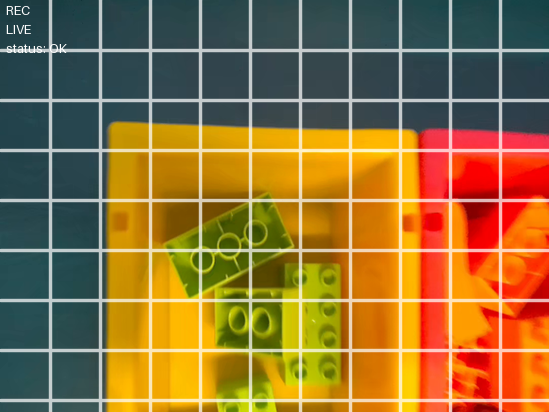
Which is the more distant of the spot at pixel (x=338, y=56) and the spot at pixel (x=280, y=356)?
The spot at pixel (x=338, y=56).
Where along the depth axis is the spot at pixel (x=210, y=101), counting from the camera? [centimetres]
21.6 cm.
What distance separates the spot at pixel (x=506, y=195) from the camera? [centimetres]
21.2 cm.
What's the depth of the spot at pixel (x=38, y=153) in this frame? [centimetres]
19.5 cm.
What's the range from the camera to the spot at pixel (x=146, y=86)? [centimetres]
21.2 cm.
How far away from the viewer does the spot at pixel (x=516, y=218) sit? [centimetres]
18.5 cm.
